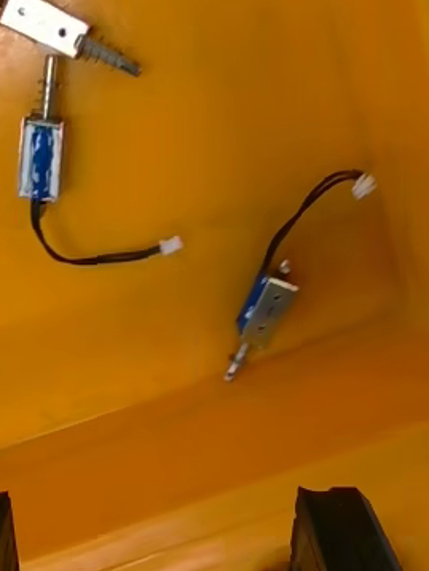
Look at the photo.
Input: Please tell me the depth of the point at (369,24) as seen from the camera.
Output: 0.205 metres.
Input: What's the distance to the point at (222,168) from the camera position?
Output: 0.247 metres.
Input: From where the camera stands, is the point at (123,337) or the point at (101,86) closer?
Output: The point at (101,86).
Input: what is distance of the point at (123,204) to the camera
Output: 0.248 metres.
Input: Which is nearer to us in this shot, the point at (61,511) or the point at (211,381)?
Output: The point at (61,511).
